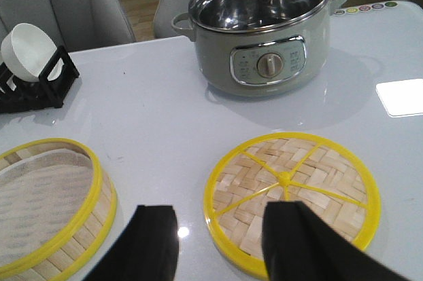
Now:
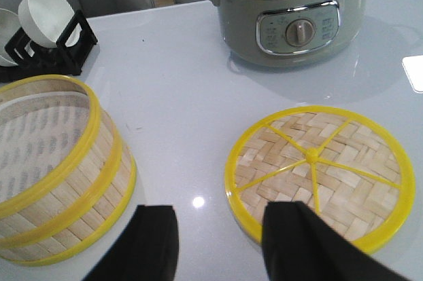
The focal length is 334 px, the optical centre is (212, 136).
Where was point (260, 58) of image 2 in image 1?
[235, 89]
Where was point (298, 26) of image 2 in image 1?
[268, 59]
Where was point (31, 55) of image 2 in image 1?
[13, 89]
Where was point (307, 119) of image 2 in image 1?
[279, 145]
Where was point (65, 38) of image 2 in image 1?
[47, 72]
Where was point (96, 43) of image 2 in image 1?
[78, 76]
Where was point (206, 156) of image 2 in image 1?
[185, 183]
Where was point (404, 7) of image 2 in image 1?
[366, 40]
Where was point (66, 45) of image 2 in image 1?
[49, 78]
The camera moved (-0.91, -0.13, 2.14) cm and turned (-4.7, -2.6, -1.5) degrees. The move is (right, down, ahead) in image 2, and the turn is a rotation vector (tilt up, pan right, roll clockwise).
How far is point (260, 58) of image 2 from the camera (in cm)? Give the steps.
Match in image 1: (235, 89)
Lens distortion: small
Without the rotation = (235, 89) rotated by (4.7, 2.6, 1.5) degrees = (252, 61)
Parallax in x = 252 - 260 = -8 px, too small to triangulate
Depth ≈ 54.7 cm
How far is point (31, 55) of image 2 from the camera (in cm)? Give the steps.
Match in image 1: (13, 89)
Lens distortion: small
Without the rotation = (13, 89) rotated by (4.7, 2.6, 1.5) degrees = (32, 57)
Parallax in y = 57 - 55 = 2 px, too small to triangulate
Depth ≈ 70.1 cm
